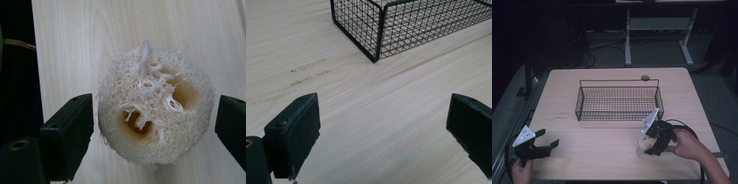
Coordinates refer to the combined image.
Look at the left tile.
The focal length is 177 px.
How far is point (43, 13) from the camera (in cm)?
18.3
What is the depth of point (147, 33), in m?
0.174
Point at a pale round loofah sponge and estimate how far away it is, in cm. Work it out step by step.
Location: (156, 110)
Edge pixels: (115, 151), (188, 60)
Apparent size = sqrt((188 - 115)**2 + (151 - 60)**2) = 117 px
Real size ~ 6.0 cm
Depth = focal length * real size / apparent size = 177 * 6.0 / 117 = 9.1 cm
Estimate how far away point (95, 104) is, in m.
0.170
